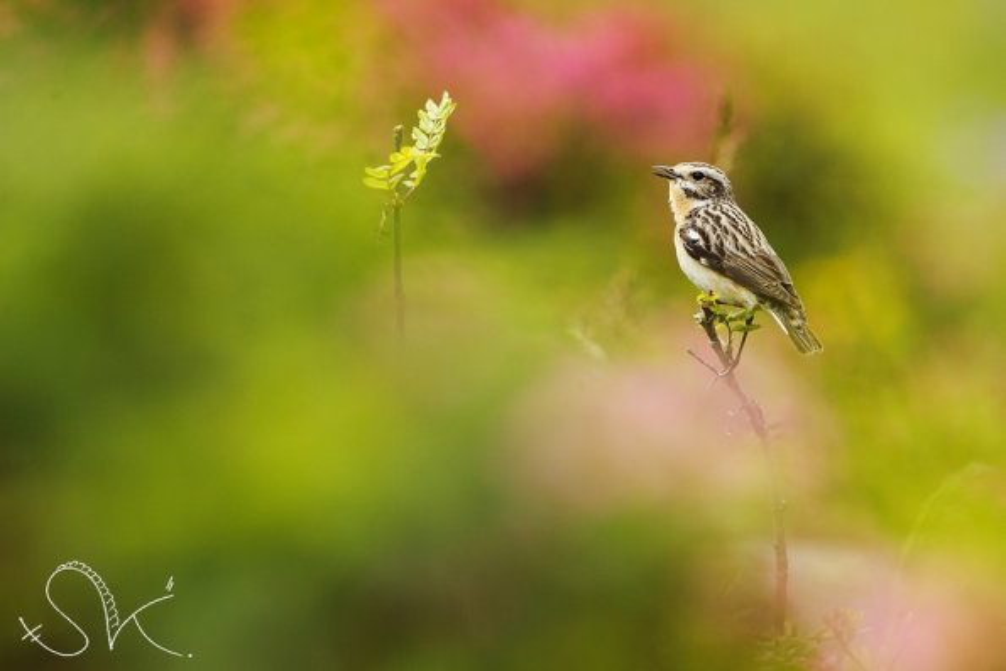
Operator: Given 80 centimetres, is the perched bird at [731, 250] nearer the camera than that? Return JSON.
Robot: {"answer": false}
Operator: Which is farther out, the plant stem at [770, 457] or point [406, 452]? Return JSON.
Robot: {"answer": "plant stem at [770, 457]"}
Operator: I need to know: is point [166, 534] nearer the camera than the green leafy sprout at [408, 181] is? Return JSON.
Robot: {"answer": true}
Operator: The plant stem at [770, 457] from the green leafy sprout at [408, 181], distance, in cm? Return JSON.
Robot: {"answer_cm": 21.9}
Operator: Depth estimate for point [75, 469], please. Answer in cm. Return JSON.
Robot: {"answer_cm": 100.2}
